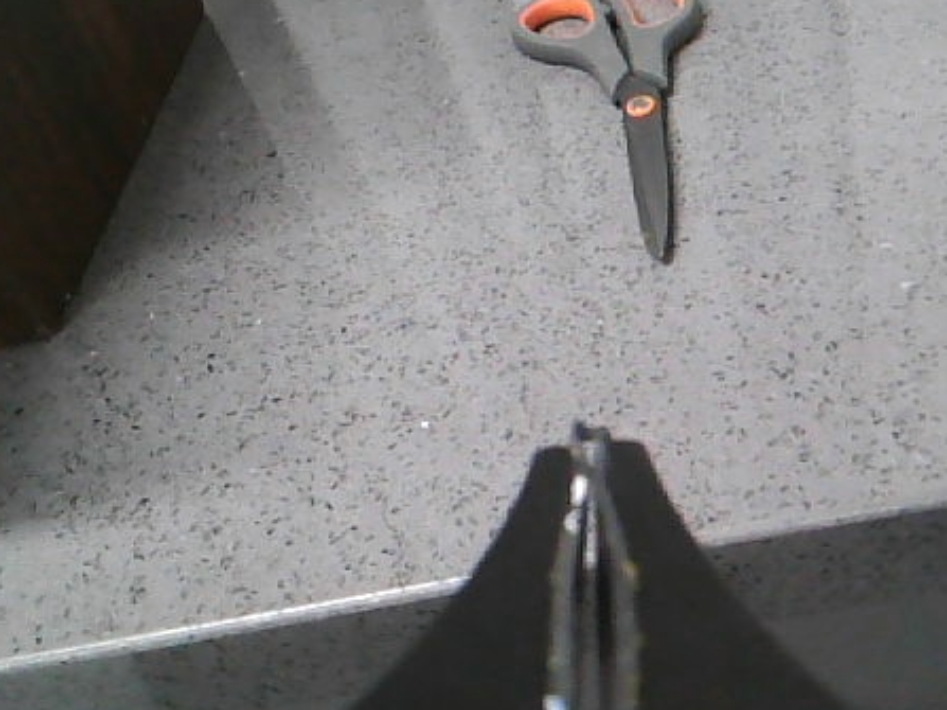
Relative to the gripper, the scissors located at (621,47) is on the right.
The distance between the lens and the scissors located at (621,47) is 430 millimeters.
